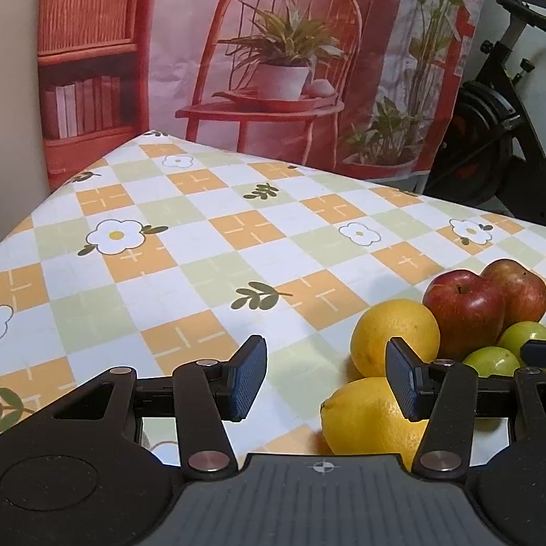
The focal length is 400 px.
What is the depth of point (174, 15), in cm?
60.3
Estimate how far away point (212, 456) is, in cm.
6.2
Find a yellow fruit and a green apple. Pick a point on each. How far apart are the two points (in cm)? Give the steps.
Yellow fruit: at (409, 320), depth ≈ 23.2 cm
Green apple: at (488, 360), depth ≈ 22.7 cm
Difference in the image plane ≈ 5.9 cm
Depth difference = 23.2 − 22.7 = 0.5 cm
Straight-line distance = √(difference in the image plane² + depth difference²) = √(5.9² + 0.5²) = 5.9 cm
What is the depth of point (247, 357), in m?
0.120
